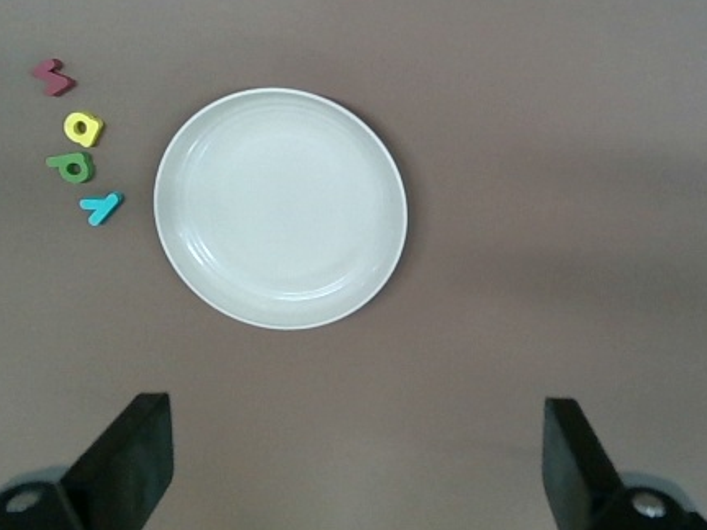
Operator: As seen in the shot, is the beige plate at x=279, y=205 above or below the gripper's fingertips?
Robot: above
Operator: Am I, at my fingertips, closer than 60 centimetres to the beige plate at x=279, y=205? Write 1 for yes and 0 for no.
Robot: 1
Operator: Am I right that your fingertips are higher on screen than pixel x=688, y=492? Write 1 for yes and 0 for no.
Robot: 1
